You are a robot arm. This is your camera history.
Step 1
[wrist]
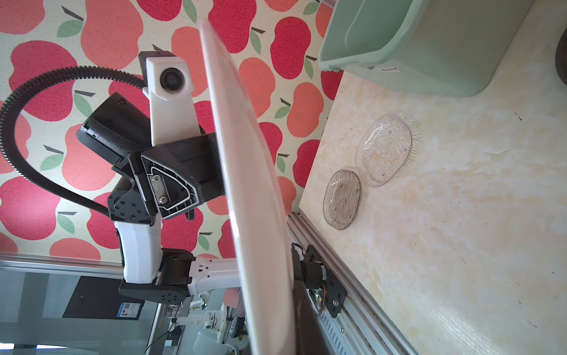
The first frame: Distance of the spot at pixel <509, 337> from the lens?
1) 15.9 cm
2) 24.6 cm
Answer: 2
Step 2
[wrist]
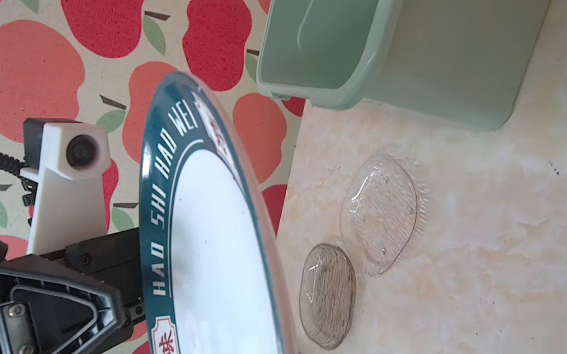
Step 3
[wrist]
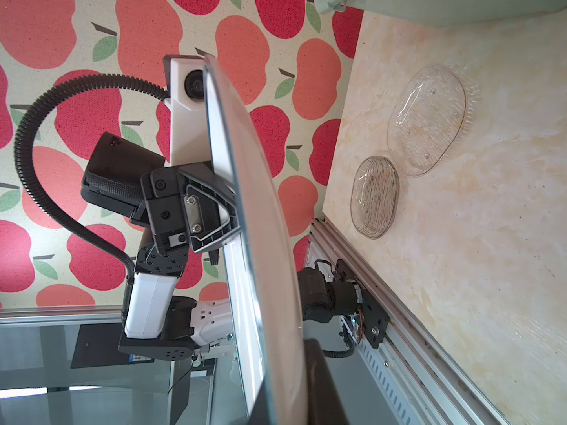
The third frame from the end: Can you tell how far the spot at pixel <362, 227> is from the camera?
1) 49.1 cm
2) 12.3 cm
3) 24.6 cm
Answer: 1
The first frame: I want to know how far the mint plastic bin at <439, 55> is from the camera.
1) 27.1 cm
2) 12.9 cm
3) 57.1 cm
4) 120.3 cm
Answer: 1
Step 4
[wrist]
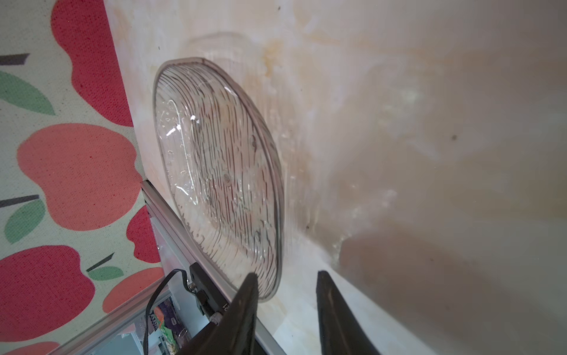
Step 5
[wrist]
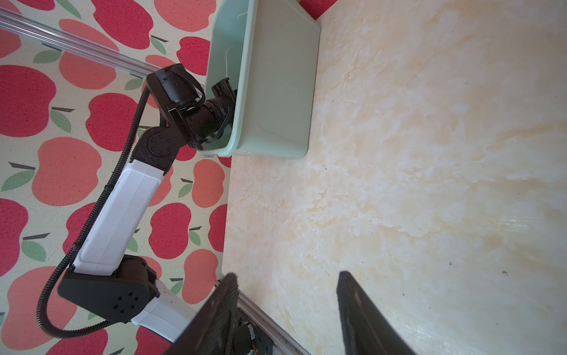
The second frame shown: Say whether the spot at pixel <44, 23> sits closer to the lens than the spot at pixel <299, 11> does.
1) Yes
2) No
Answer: 2
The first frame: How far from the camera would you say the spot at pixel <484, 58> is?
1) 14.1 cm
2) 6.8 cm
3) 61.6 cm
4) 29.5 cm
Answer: 4
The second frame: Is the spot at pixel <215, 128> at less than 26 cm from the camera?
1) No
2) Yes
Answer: 2
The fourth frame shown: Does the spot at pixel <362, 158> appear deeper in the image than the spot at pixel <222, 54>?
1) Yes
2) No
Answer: 2
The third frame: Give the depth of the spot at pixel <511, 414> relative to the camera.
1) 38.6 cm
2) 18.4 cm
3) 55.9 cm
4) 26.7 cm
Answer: 4
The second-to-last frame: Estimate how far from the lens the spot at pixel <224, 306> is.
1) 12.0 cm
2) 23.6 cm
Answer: 2
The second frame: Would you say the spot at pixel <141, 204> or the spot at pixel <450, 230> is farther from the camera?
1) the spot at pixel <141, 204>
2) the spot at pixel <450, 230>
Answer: 2
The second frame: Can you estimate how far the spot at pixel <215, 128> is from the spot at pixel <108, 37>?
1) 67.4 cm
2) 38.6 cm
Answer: 1
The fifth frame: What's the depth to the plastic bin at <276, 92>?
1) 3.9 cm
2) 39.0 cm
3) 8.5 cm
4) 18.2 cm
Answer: 2
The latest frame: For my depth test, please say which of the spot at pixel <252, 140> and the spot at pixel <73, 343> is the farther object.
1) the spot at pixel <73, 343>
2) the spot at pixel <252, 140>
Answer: 1
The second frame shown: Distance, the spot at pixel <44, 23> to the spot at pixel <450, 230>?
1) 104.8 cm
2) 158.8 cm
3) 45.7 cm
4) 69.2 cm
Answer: 4
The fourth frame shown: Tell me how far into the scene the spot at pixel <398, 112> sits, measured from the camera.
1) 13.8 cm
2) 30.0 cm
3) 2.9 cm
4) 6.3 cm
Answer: 4
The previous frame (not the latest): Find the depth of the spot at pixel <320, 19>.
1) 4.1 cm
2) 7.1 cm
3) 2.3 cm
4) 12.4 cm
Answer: 2
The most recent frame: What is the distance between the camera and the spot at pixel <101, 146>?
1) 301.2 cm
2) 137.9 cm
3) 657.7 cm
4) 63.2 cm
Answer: 4
